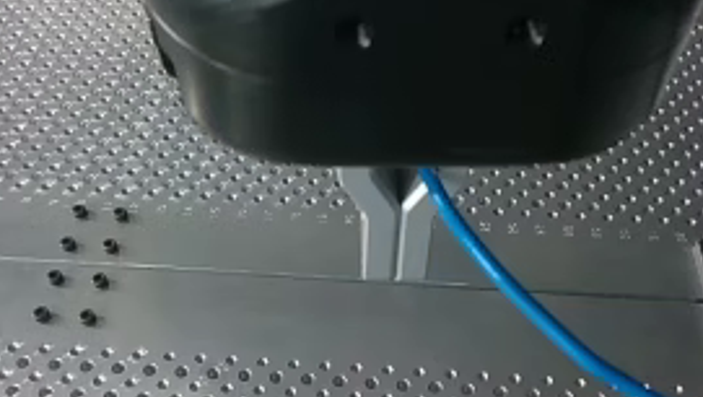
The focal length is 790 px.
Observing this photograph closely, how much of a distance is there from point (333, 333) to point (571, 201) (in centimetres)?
21.5

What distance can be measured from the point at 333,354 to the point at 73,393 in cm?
16.2

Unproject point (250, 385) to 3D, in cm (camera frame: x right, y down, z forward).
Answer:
(-6.3, 11.6, 48.4)

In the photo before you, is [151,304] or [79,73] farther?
[79,73]

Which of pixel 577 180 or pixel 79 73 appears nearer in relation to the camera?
pixel 577 180

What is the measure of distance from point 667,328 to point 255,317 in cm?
27.3

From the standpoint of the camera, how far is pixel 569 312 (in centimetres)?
52.9

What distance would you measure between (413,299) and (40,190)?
0.291 meters

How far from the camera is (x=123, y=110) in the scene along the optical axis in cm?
65.0

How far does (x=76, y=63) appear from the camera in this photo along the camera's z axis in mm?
688

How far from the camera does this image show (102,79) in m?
0.677

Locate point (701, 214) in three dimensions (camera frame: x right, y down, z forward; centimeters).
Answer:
(26.0, 1.2, 59.4)

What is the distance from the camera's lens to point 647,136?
64.8 centimetres

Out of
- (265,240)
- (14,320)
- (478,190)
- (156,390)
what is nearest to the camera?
(156,390)

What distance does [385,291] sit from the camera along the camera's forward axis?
53.5cm

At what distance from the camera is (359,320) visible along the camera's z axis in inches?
20.44

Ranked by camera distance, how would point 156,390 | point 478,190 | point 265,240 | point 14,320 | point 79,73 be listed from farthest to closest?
point 79,73 > point 478,190 > point 265,240 > point 14,320 > point 156,390

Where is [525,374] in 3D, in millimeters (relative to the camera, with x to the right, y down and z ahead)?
(110, 111, 496)

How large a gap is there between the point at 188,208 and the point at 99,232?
0.212ft

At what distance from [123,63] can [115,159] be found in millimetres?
118

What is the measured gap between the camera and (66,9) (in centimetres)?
74.1

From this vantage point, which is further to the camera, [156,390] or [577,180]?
[577,180]

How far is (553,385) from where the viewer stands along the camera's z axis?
492mm
